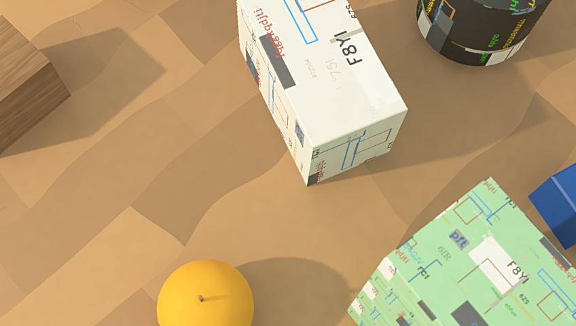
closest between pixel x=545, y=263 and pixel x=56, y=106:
Pixel x=545, y=263
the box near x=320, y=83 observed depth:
43 cm
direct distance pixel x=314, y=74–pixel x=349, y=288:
15 cm
